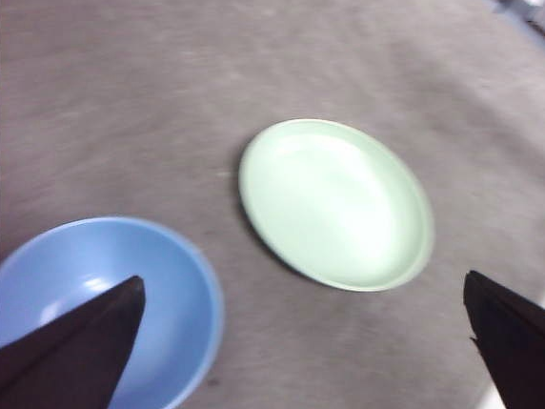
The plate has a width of 21 centimetres.
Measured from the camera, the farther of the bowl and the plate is the plate.
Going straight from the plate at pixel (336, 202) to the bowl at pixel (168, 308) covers 21 centimetres.
